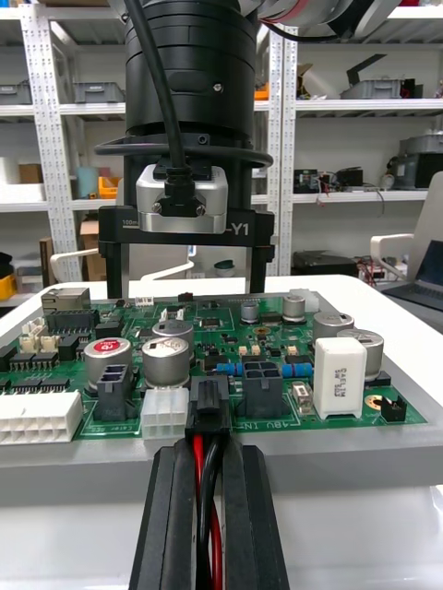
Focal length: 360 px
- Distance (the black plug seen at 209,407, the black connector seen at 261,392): 0.02 m
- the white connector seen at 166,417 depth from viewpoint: 0.11 m
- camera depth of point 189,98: 0.21 m
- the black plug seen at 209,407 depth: 0.11 m
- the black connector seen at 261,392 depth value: 0.12 m
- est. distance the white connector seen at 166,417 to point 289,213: 2.35 m
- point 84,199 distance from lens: 2.30 m
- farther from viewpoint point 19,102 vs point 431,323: point 19,102
